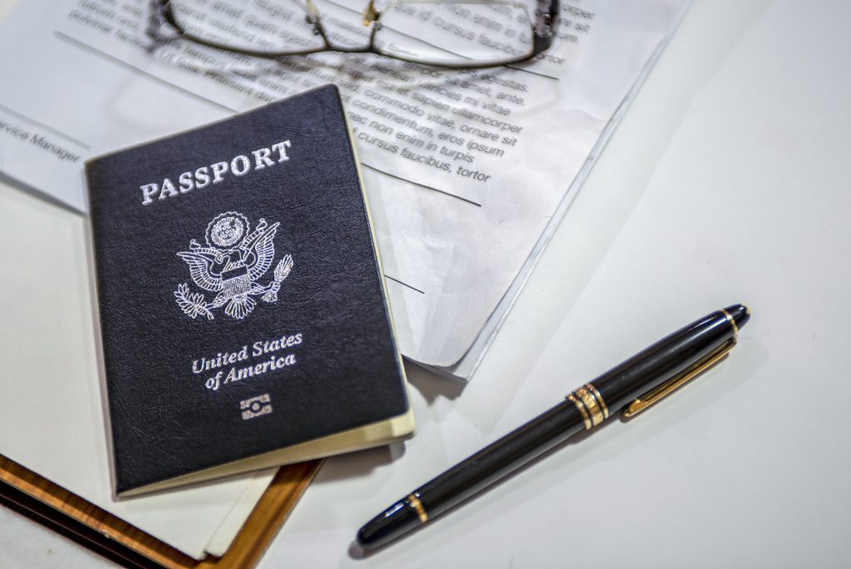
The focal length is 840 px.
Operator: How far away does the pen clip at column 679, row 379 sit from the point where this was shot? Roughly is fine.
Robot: That's 256 millimetres.
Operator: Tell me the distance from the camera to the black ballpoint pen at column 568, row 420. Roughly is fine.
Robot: It's 246 millimetres away.
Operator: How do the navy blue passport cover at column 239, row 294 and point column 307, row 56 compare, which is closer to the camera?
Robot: Going with the navy blue passport cover at column 239, row 294.
